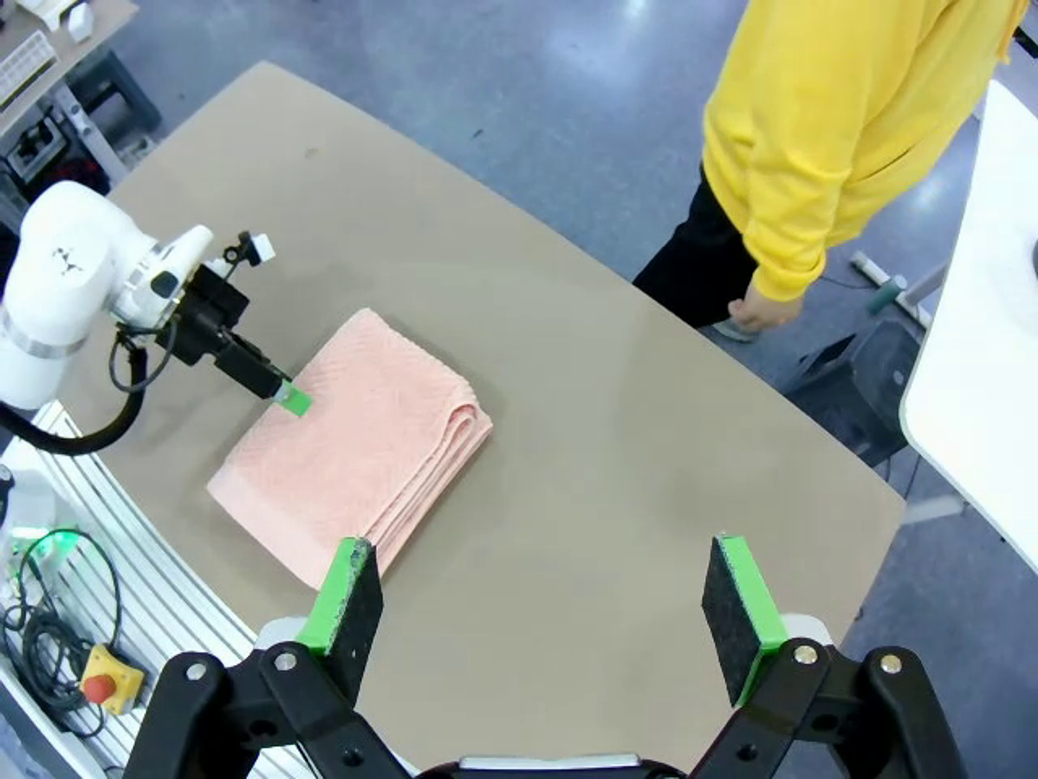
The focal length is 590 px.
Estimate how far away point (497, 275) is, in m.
0.709
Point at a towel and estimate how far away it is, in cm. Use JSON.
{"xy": [359, 447], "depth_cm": 57.9}
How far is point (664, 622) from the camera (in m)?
0.599
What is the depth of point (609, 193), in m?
1.808
